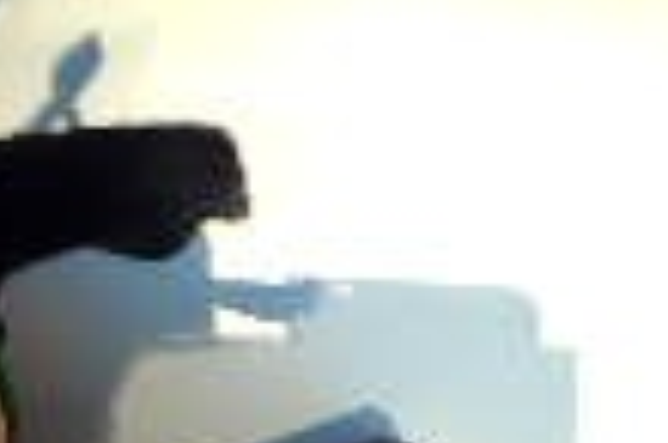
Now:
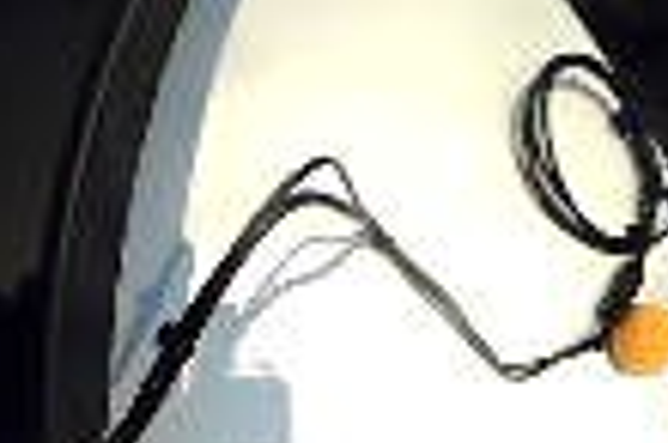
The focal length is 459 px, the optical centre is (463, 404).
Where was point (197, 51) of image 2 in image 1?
out of view
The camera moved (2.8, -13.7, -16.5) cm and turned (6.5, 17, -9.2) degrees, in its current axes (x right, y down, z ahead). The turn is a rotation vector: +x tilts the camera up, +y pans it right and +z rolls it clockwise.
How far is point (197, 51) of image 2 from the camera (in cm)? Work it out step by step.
Same point in image 1: out of view, so can't triangulate
Depth by eye ≈ 18.9 cm
